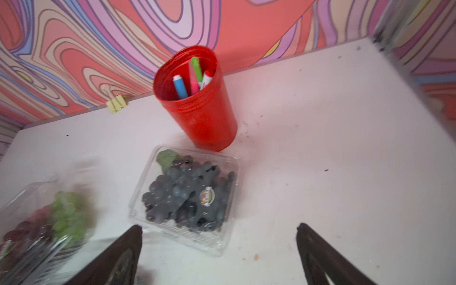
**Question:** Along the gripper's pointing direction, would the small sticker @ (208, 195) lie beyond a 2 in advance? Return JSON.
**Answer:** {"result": true}

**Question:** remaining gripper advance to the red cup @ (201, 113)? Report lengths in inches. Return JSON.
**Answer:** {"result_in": 6.9}

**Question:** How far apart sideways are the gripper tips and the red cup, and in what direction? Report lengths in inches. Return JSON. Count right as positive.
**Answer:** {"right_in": -1.2}

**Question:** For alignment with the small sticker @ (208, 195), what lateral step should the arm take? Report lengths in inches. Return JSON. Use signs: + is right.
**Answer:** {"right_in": -0.8}

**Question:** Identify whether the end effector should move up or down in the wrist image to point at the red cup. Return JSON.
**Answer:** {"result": "up"}

